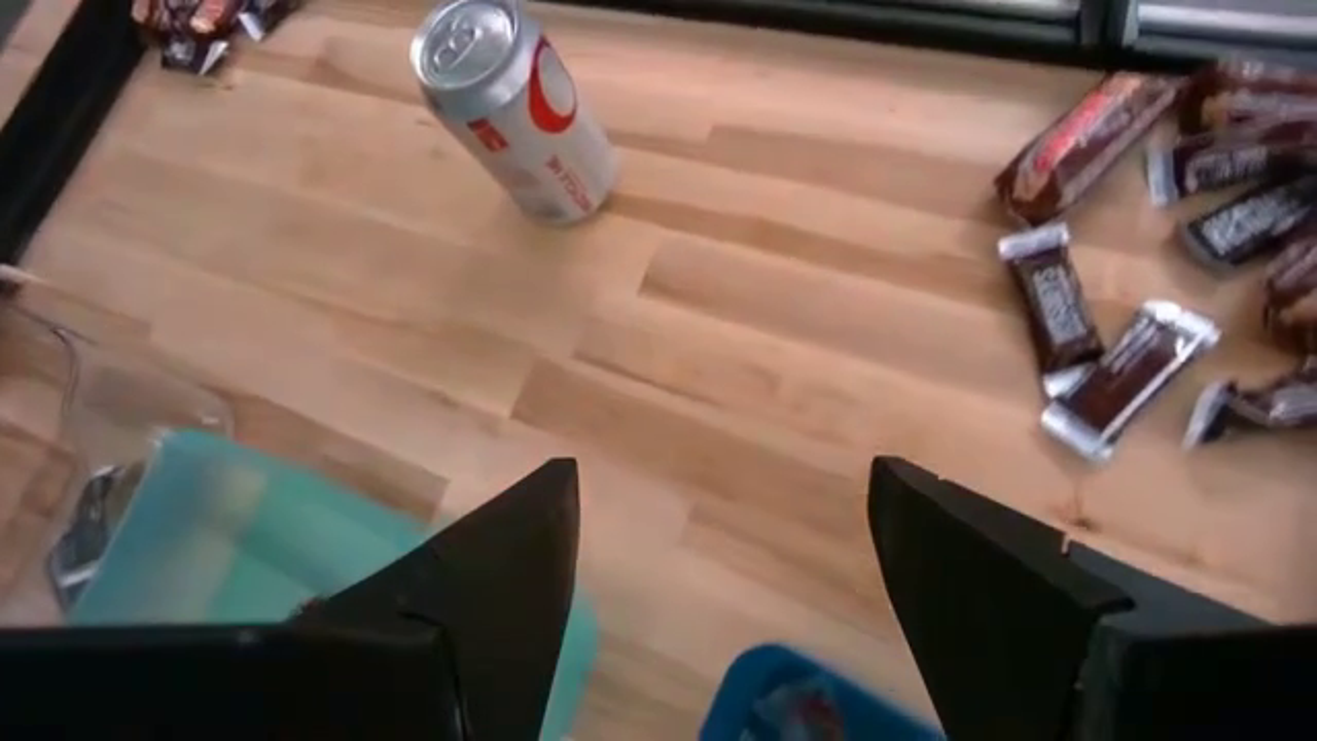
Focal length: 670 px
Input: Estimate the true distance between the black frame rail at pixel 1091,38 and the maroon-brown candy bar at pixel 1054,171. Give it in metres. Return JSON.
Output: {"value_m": 0.083}
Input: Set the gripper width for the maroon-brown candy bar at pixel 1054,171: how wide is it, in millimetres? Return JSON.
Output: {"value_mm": 32}
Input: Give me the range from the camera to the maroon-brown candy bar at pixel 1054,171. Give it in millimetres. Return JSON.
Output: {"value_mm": 313}
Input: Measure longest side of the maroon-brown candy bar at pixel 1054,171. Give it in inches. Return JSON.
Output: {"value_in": 3.5}
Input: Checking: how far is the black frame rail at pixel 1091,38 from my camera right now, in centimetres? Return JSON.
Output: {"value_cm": 33.3}
